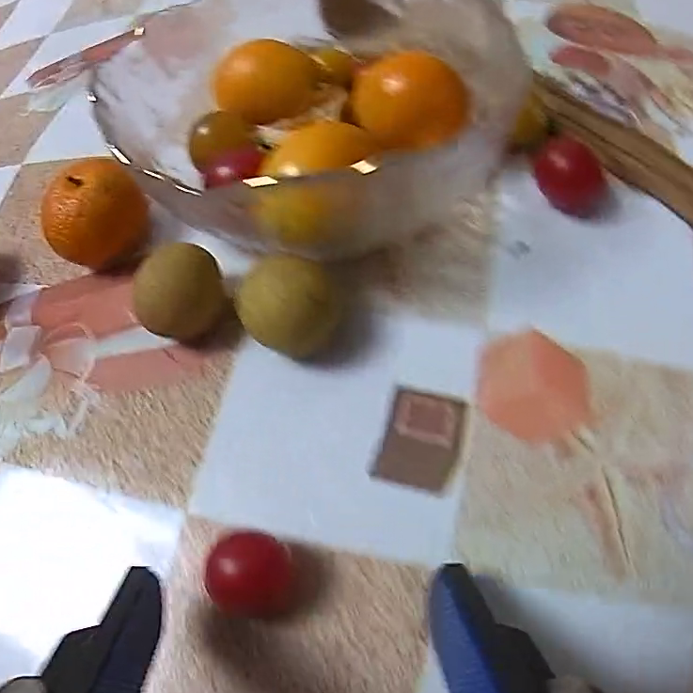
Quick check: width of the red tomato? About 21 mm
From the camera, how far is the bowl? About 162 mm
closer one? the counter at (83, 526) / the red tomato The red tomato
